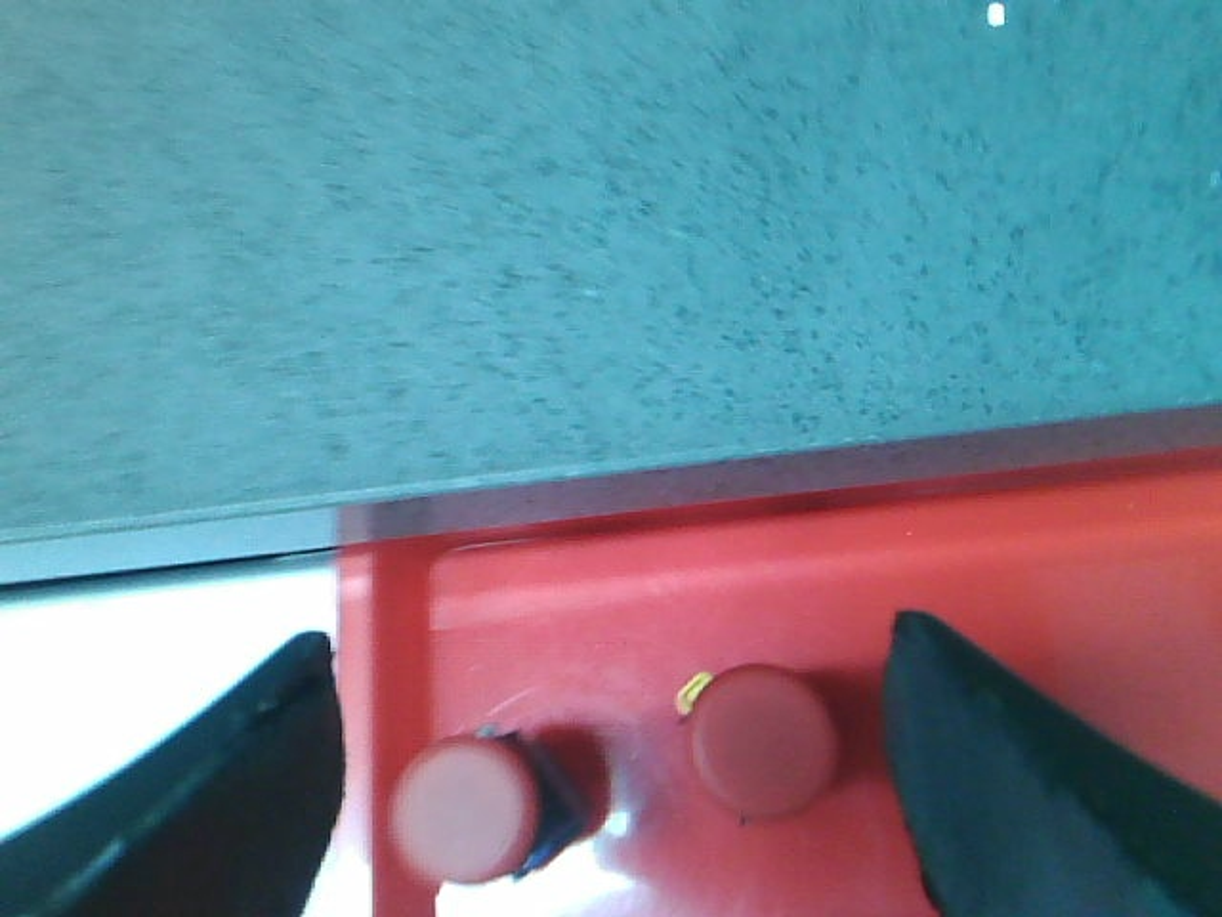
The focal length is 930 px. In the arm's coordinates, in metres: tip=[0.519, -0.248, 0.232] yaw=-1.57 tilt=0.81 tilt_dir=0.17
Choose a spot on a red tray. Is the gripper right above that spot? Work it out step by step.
Red tray: pixel (802, 575)
Spot straight below the gripper: (716, 781)
Offset right in the image: about 0.029 m
Offset up in the image: about 0.069 m
Image right, in the arm's axes = (cos(yaw), sin(yaw)) = (cos(-1.57), sin(-1.57)) = (0.001, -1.000)
Image up, in the arm's axes = (-sin(yaw), cos(yaw)) = (1.000, 0.001)
Move = offset right * image right + offset up * image up = 0.029 * (0.001, -1.000) + 0.069 * (1.000, 0.001) = (0.069, -0.029) m
Target = tip + move = (0.519, -0.248) + (0.069, -0.029) = (0.588, -0.277) m
Length of the move = sqrt(0.069^2 + (-0.029)^2) = 0.075 m
Lined up (within 0.02 m)? 0.075 >= 0.02, so no
